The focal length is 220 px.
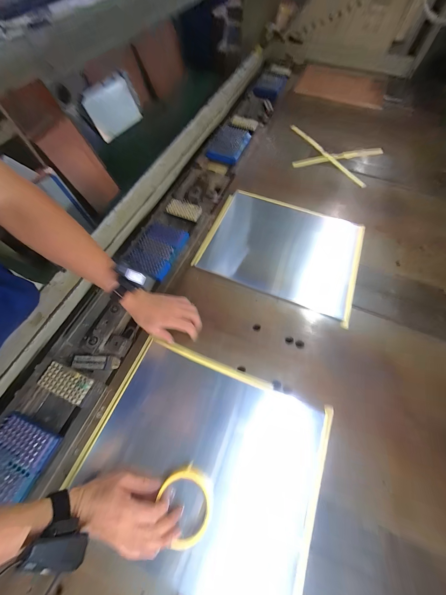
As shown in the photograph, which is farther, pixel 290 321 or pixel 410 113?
pixel 410 113

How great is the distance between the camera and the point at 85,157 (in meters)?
1.52

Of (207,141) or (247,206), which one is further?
(207,141)

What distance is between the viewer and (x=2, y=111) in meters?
1.03

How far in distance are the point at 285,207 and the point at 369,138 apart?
68.9 centimetres

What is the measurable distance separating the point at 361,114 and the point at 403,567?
142.4cm

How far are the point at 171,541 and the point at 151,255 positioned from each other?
565 millimetres

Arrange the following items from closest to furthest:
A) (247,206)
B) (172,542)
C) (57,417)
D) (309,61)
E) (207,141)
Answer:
(172,542)
(57,417)
(247,206)
(207,141)
(309,61)

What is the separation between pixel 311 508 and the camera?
0.43 metres

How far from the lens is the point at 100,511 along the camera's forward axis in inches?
12.57

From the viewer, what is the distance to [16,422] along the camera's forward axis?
1.346 ft

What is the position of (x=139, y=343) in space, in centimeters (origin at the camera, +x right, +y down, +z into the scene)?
(-19.8, 10.9, 51.6)

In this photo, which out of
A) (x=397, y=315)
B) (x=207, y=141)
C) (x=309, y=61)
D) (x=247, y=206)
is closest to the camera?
(x=397, y=315)

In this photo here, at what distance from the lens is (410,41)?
3.953 feet

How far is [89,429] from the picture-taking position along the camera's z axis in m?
0.42

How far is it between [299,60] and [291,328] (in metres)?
1.60

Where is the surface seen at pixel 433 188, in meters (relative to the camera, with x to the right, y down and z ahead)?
(0.755, -0.390, 0.780)

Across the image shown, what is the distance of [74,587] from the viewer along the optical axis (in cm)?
34.0

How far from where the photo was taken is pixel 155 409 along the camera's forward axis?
0.67 meters

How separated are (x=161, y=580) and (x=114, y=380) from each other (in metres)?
0.33

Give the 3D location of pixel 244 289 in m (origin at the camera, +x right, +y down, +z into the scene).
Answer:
(0.057, -0.020, 0.564)

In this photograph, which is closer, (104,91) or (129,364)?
(129,364)

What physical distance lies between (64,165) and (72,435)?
179.3 cm
